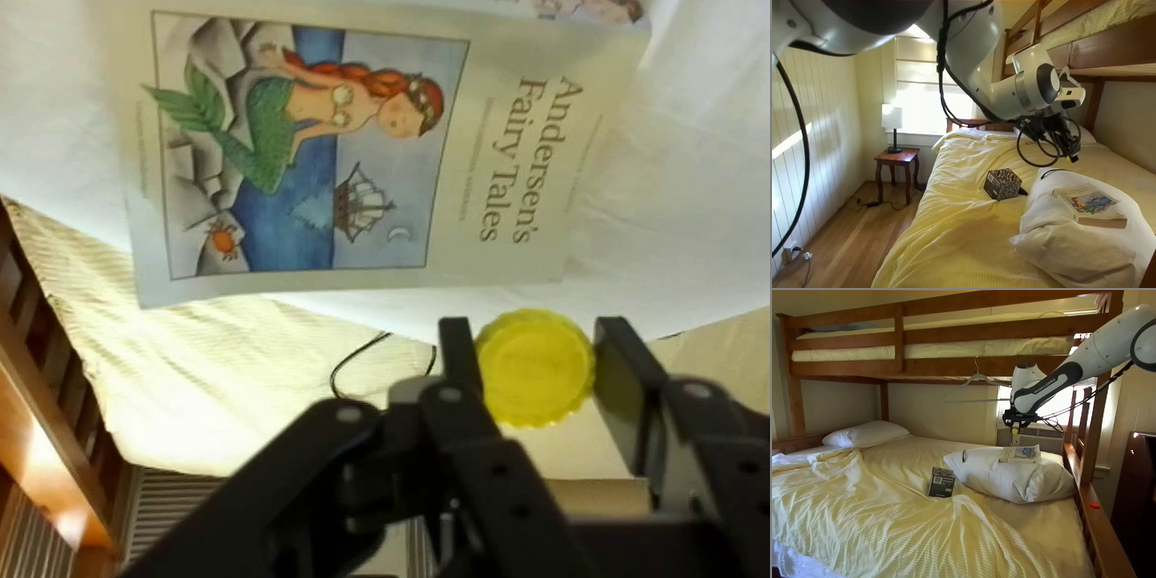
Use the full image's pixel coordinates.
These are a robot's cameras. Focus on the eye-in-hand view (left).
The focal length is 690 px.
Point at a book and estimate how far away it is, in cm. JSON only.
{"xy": [503, 262], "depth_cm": 33.5}
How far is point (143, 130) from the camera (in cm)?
25.6
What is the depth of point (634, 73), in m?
0.283
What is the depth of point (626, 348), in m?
0.147
